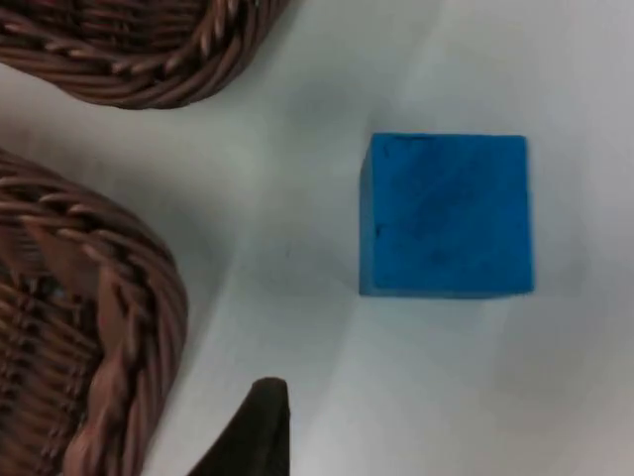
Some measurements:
- the spot at (145, 97) to the spot at (425, 324) dist (mm): 127
- range to the spot at (425, 324) (mm): 227
- the spot at (183, 125) depth (from camera) (mm): 239
- the spot at (514, 88) z-depth (mm): 245
